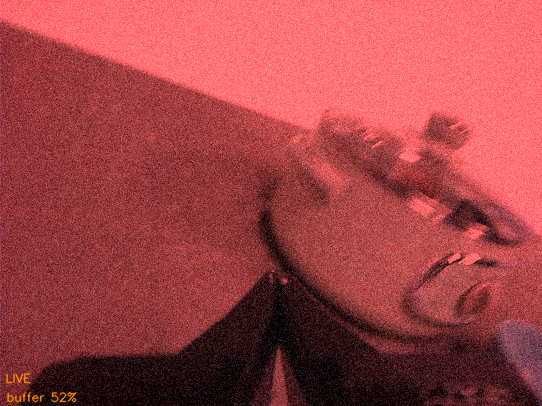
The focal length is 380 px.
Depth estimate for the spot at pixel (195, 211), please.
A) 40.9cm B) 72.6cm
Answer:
A
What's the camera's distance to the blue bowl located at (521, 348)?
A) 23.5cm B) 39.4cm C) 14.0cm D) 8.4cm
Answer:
B
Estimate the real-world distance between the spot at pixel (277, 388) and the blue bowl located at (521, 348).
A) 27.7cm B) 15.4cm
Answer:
A
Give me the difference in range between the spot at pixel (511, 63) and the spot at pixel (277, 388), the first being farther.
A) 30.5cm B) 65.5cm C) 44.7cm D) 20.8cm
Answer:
B
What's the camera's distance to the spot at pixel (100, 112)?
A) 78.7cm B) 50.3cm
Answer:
B
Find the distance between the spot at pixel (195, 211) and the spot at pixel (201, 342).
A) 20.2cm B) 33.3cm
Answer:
B
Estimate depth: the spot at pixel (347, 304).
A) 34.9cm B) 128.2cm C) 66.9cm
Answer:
A
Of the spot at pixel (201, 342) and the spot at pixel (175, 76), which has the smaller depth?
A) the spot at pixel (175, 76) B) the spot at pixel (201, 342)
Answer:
B
